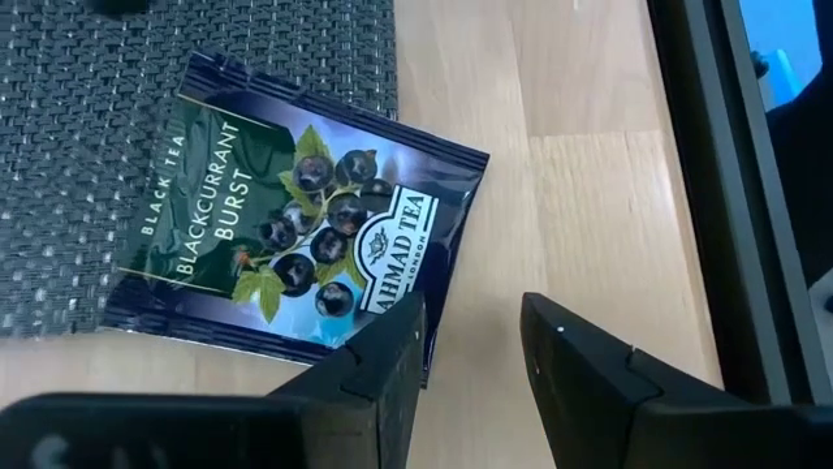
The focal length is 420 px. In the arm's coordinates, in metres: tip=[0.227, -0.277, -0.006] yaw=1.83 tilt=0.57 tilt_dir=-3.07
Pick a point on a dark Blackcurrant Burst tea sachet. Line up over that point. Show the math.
Dark Blackcurrant Burst tea sachet: pixel (293, 227)
Spot straight below the gripper: (459, 313)
Error right in the image: about -0.041 m
Error up in the image: about 0.019 m
Image right, in the arm's axes = (cos(yaw), sin(yaw)) = (cos(1.83), sin(1.83)) = (-0.256, 0.967)
Image up, in the arm's axes = (-sin(yaw), cos(yaw)) = (-0.967, -0.256)
Move = error right * image right + error up * image up = -0.041 * (-0.256, 0.967) + 0.019 * (-0.967, -0.256) = (-0.008, -0.045) m
Goal = tip + move = (0.227, -0.277) + (-0.008, -0.045) = (0.219, -0.322) m
Distance to move = sqrt((-0.008)^2 + (-0.045)^2) = 0.046 m
Lined up before the move (within 0.02 m)? 0.046 >= 0.02, so no
